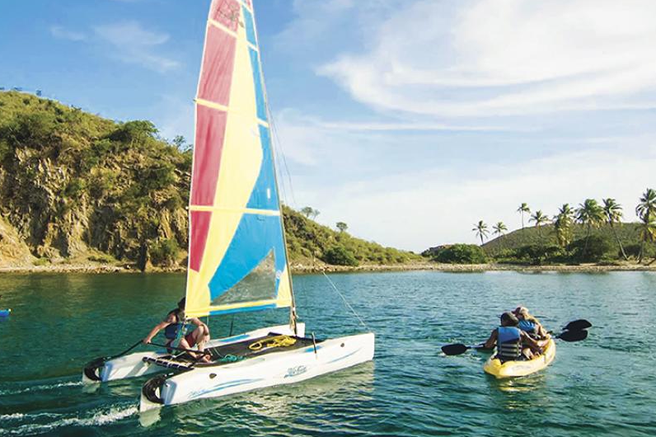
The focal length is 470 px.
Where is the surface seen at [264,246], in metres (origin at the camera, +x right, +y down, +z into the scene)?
(-2.13, 0.89, 15.61)

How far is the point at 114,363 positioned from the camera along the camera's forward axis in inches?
530

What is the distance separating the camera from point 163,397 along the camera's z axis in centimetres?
1140

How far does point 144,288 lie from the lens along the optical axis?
144 ft

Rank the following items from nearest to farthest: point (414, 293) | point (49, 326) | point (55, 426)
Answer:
1. point (55, 426)
2. point (49, 326)
3. point (414, 293)

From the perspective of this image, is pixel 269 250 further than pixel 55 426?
Yes

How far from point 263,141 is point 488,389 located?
10163 millimetres

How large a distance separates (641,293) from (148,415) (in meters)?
49.1

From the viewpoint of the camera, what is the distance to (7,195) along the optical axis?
68610 mm

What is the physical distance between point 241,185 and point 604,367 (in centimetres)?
1397

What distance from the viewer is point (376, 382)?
48.7 feet

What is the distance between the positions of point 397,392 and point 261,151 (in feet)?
27.3

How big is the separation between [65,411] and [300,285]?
43633 mm

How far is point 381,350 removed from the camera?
19.5 metres

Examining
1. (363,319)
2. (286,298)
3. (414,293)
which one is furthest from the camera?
(414,293)

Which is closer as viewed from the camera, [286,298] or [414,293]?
[286,298]

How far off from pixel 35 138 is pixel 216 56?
237 ft

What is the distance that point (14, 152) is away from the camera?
69820mm

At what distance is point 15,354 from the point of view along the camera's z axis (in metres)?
17.0

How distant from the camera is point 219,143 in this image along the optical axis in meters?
13.8

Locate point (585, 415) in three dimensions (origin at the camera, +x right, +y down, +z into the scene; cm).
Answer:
(631, 481, 1227)

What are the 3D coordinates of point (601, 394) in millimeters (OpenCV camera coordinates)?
(7627, 4906, 13978)

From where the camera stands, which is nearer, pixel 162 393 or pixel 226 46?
pixel 162 393
